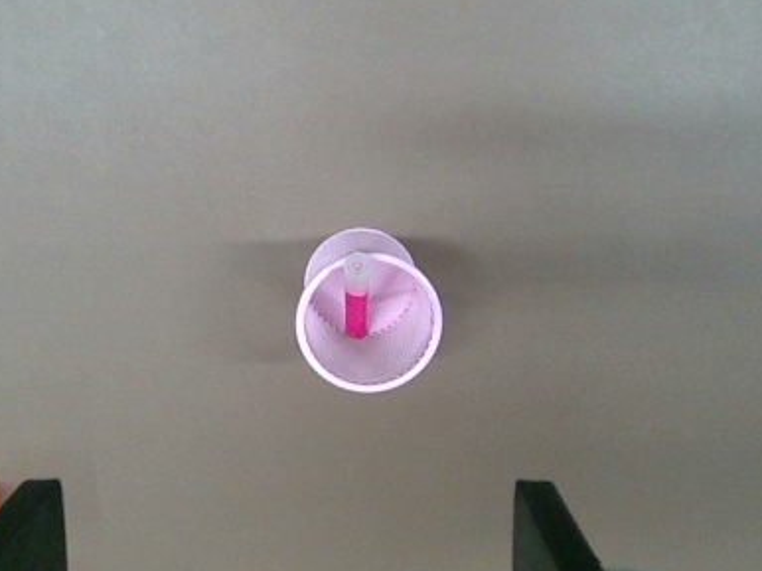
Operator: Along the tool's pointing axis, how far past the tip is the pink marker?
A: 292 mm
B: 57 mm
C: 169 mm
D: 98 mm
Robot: A
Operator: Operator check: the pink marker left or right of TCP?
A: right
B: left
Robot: A
